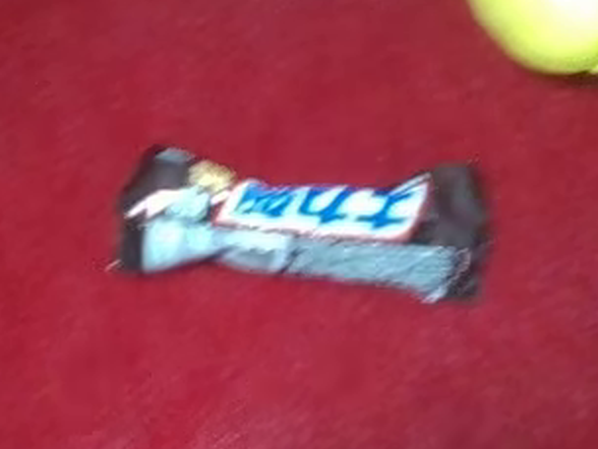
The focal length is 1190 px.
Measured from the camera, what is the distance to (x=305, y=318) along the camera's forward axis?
1.180 ft

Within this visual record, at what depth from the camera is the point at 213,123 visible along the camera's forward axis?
0.394 metres

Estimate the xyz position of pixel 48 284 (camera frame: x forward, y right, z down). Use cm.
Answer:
(35.5, -7.5, 1.8)

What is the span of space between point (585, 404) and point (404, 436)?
5.5cm

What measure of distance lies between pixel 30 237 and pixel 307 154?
9.5 cm

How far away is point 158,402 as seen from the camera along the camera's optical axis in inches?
13.73

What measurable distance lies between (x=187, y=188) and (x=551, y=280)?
11.5 cm

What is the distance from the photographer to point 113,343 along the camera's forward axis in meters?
0.352

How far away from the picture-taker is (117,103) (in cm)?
39.1

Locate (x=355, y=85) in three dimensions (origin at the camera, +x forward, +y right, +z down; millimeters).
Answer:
(408, 19, -47)

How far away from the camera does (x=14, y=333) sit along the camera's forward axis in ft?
1.148

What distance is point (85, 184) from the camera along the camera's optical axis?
0.373 meters

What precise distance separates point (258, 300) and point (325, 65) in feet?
0.306

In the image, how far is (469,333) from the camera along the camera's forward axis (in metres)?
0.365

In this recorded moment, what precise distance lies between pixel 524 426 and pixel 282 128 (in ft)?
0.392

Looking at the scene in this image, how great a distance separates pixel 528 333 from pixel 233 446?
0.095m

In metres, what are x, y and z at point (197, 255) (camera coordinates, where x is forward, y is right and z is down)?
(0.361, -0.030, 0.009)

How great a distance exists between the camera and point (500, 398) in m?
0.361
